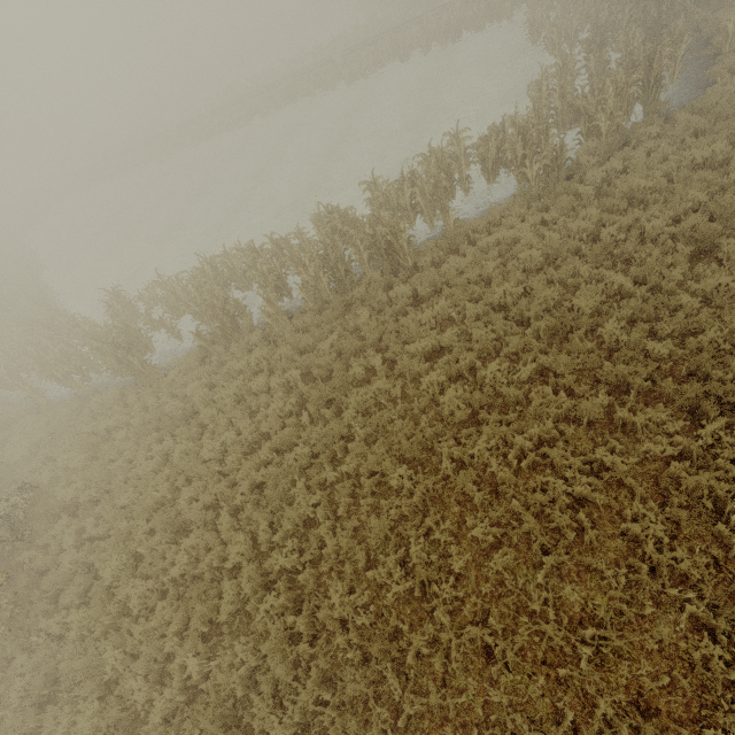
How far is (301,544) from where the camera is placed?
7.64 metres

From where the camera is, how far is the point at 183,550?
8.09 meters

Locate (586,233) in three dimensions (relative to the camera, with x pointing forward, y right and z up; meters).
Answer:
(9.59, 5.71, 3.49)

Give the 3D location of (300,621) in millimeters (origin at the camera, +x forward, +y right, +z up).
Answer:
(6469, -1183, -4478)

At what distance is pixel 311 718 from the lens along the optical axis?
5.77m

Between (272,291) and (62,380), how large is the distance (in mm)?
9624

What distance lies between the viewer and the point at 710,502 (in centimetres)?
566

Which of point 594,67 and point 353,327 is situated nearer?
point 353,327

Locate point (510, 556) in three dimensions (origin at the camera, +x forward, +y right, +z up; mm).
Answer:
(6090, 2369, -3131)

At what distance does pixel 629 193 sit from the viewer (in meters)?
9.83

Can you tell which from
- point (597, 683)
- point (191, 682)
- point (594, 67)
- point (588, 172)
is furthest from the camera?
point (594, 67)

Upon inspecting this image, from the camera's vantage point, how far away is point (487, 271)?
9961 millimetres

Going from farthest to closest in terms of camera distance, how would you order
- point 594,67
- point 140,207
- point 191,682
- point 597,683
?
point 140,207, point 594,67, point 191,682, point 597,683

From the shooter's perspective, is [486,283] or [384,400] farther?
[486,283]

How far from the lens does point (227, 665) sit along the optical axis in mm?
6645

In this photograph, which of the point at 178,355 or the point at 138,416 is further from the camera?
the point at 178,355

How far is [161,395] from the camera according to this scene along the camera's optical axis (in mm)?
12250

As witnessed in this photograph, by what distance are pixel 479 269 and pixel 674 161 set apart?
612 centimetres

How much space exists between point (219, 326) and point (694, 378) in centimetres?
1165

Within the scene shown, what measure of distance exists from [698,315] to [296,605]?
30.9ft
